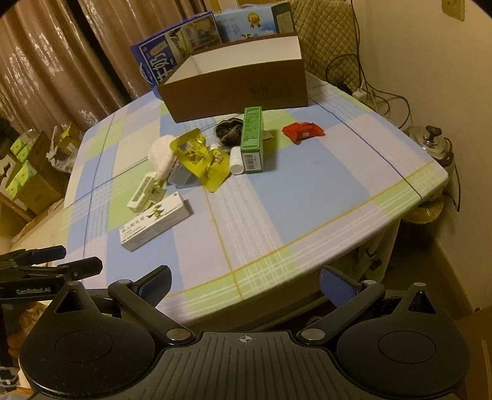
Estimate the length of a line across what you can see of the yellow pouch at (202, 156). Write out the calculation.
Real size ≈ 10.8 cm
Edge pixels: (181, 135), (225, 179)
Apparent size = sqrt((225 - 181)^2 + (179 - 135)^2) = 62 px
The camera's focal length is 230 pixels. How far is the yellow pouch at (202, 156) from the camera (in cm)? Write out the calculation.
Depth = focal length * real size / apparent size = 230 * 10.8 / 62 = 40.1 cm
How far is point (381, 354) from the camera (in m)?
0.043
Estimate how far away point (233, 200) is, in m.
0.364
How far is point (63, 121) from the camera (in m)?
1.338
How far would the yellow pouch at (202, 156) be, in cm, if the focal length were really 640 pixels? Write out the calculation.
Depth = focal length * real size / apparent size = 640 * 10.8 / 62 = 111.5 cm
